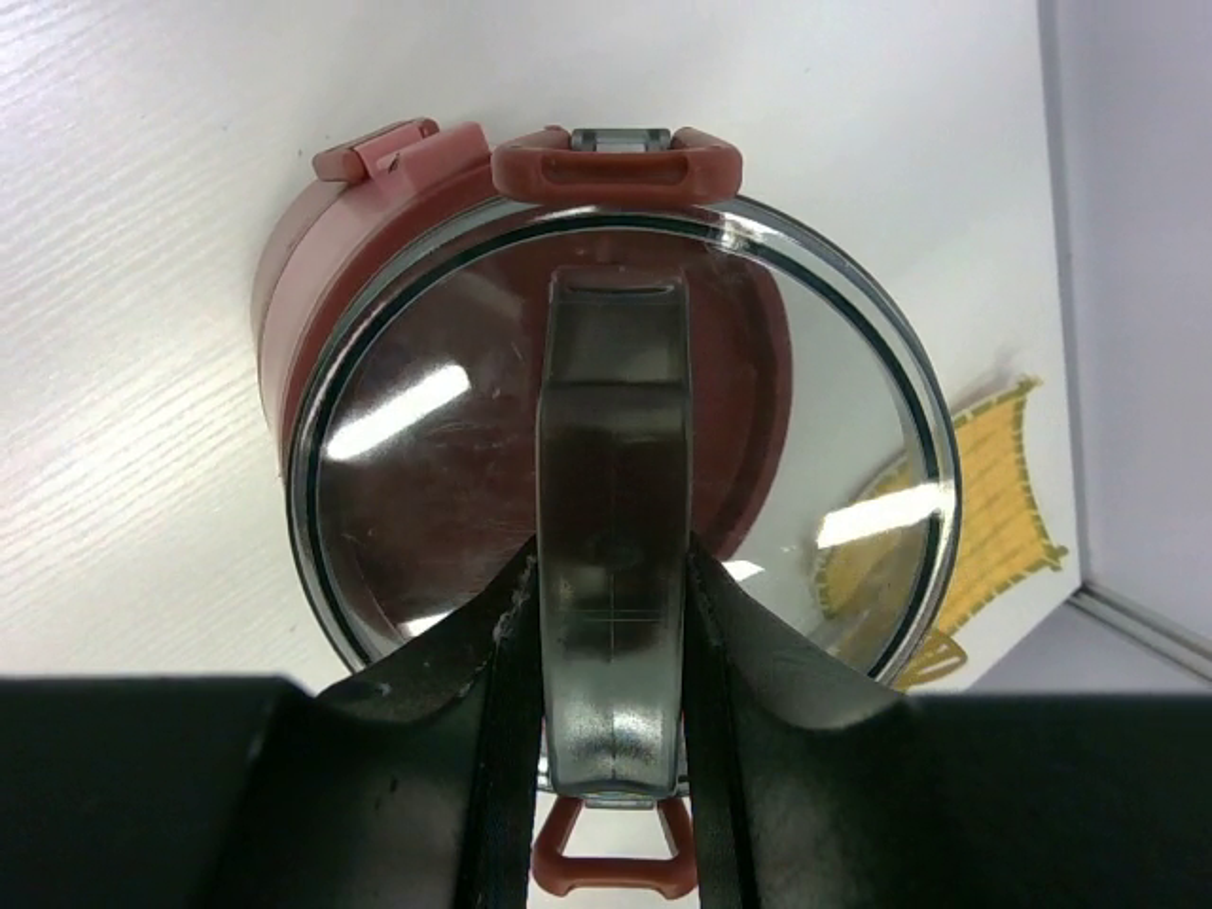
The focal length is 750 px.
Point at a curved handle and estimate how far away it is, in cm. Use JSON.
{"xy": [540, 169], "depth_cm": 10.8}
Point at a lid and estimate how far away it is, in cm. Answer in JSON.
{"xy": [822, 463], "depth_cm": 16.2}
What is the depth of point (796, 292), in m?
0.147
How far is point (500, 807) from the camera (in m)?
0.079
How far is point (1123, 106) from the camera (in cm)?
45.7
